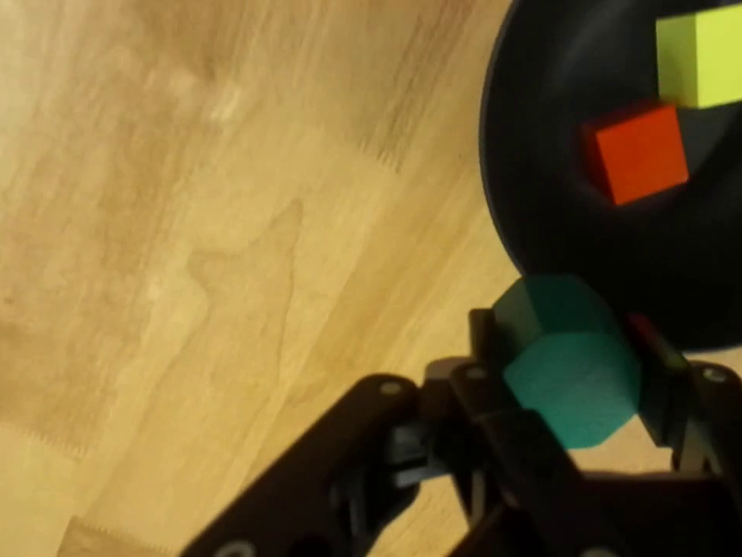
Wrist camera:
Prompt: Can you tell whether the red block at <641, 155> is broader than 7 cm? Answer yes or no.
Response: No

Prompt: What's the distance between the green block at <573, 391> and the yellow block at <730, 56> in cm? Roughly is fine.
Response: 15 cm

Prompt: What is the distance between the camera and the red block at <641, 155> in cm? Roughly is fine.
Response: 23 cm

